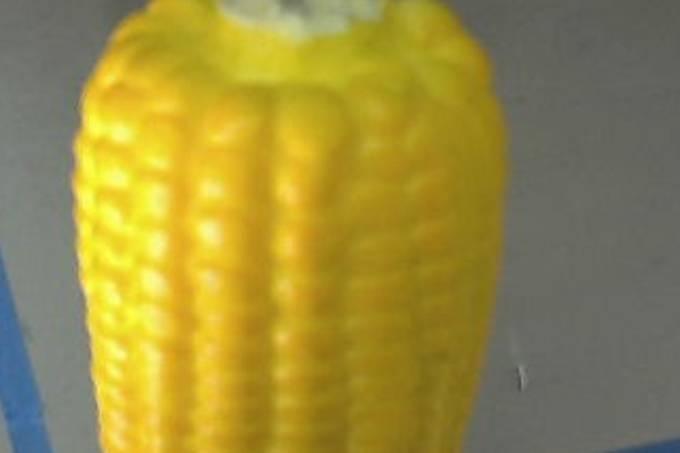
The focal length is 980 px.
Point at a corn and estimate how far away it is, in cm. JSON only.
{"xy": [291, 142], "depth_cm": 9.8}
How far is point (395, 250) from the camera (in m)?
0.103
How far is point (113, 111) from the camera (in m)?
0.106
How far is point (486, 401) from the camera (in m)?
0.284
